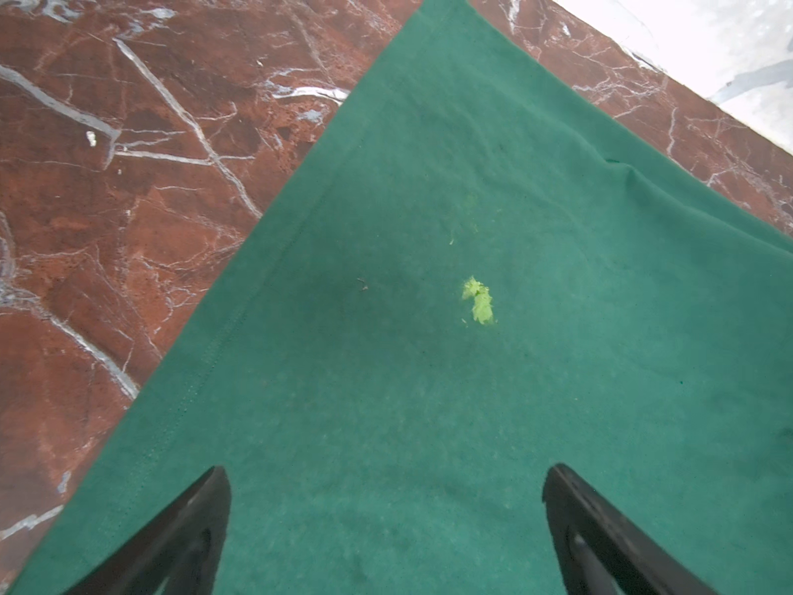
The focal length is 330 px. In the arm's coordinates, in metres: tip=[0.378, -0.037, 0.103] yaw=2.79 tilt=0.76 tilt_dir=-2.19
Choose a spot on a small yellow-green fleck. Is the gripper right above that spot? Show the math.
Small yellow-green fleck: at (474, 290)
Where the gripper would land: (342, 443)
Offset right in the image: about 0.083 m
Offset up in the image: about 0.085 m
Image right, in the arm's axes = (cos(yaw), sin(yaw)) = (cos(2.79), sin(2.79)) = (-0.939, 0.344)
Image up, in the arm's axes = (-sin(yaw), cos(yaw)) = (-0.344, -0.939)
Move = offset right * image right + offset up * image up = 0.083 * (-0.939, 0.344) + 0.085 * (-0.344, -0.939) = (-0.107, -0.051) m
Goal = tip + move = (0.378, -0.037) + (-0.107, -0.051) = (0.271, -0.088) m
Length of the move = sqrt((-0.107)^2 + (-0.051)^2) = 0.119 m
Lined up (within 0.02 m)? 0.119 >= 0.02, so no
